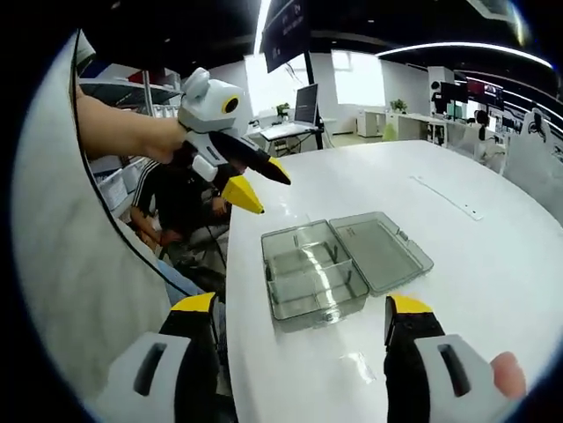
Is the spot at pixel (266,114) more remote from the camera than the spot at pixel (285,348)?
yes
If I drew a straight line from the spot at pixel (368,339) to the spot at pixel (306,299), how long would it be? Measure in mm. Reply in plain English.
Close to 106 mm.
Find the depth of the spot at pixel (209,343). Measure in mm. Reply in plain English.
67 mm.
which is nearer, the spot at pixel (252,293) or the spot at pixel (368,339)
Reply in plain English.
The spot at pixel (368,339) is in front.
